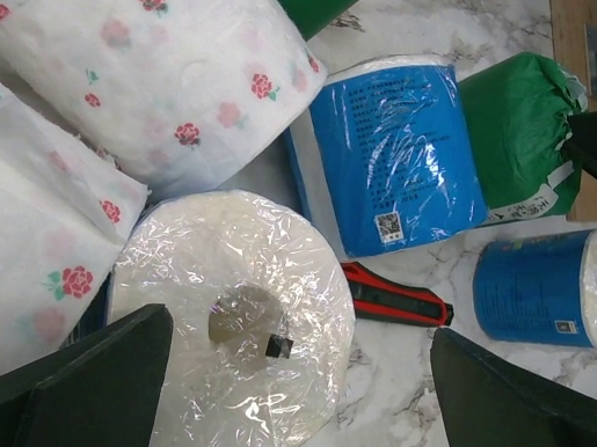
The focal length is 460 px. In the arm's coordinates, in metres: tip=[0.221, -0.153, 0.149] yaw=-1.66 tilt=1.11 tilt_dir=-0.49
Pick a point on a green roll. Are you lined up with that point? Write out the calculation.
Green roll: pixel (318, 16)
Spot straight below the gripper: (246, 337)
Gap right in the picture ≈ 0.070 m
Gap up in the picture ≈ 0.187 m
Picture right, in the arm's axes = (cos(yaw), sin(yaw)) = (cos(-1.66), sin(-1.66)) = (-0.089, -0.996)
Picture up, in the arm's axes = (-sin(yaw), cos(yaw)) = (0.996, -0.089)
Move = gap right × picture right + gap up × picture up = 0.070 × (-0.089, -0.996) + 0.187 × (0.996, -0.089) = (0.180, -0.086) m
New position = tip + move = (0.221, -0.153) + (0.180, -0.086) = (0.401, -0.239) m
Distance to move = √(0.180² + (-0.086)²) = 0.199 m
Lined up (within 0.02 m)? 0.199 ≥ 0.02, so no
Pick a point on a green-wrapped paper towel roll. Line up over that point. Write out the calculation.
Green-wrapped paper towel roll: pixel (518, 102)
Spot straight below the gripper: (246, 337)
Gap right in the picture ≈ 0.184 m
Gap up in the picture ≈ 0.145 m
Picture right, in the arm's axes = (cos(yaw), sin(yaw)) = (cos(-1.66), sin(-1.66)) = (-0.089, -0.996)
Picture up, in the arm's axes = (-sin(yaw), cos(yaw)) = (0.996, -0.089)
Move = gap right × picture right + gap up × picture up = 0.184 × (-0.089, -0.996) + 0.145 × (0.996, -0.089) = (0.128, -0.196) m
New position = tip + move = (0.221, -0.153) + (0.128, -0.196) = (0.349, -0.349) m
Distance to move = √(0.128² + (-0.196)²) = 0.234 m
Lined up before moving (within 0.02 m)? 0.234 ≥ 0.02, so no
